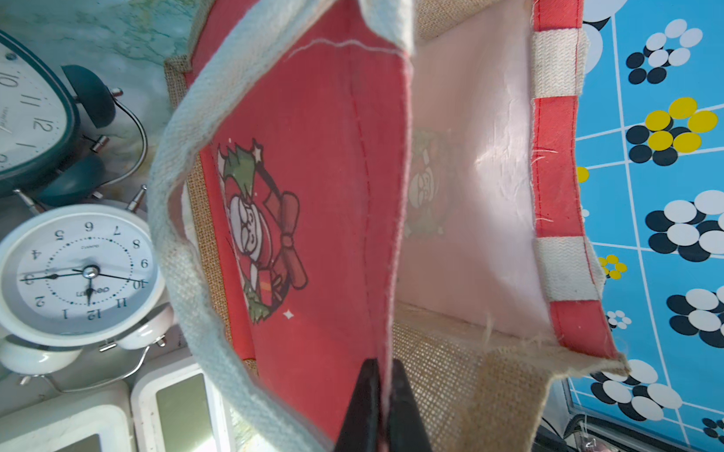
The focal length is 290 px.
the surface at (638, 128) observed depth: 0.43 metres.
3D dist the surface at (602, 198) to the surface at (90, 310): 0.67 metres.
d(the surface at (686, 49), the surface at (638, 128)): 0.11 metres.
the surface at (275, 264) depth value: 0.14 metres.
